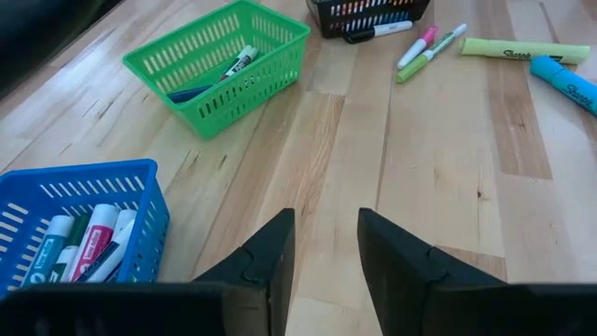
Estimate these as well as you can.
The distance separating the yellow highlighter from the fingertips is 35.3 cm.
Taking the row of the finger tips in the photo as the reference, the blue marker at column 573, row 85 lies above it.
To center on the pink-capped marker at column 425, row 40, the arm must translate right.
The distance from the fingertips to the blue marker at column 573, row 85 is 31.0 cm.
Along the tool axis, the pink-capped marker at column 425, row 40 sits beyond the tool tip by 27.3 cm.
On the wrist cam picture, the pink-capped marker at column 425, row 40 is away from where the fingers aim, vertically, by 7.8 cm up.
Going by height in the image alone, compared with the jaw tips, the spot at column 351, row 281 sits lower.
